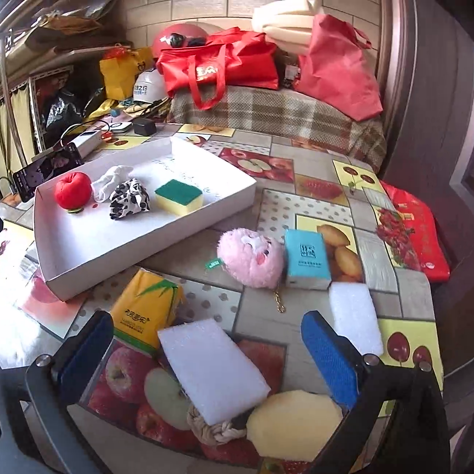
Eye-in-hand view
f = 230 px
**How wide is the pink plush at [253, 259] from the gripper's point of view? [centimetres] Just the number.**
7.1

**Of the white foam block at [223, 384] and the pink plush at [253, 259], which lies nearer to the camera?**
white foam block

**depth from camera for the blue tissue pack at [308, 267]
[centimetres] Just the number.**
22.3

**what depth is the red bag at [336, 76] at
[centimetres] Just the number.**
41.6

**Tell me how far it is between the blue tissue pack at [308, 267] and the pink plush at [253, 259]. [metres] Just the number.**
0.063

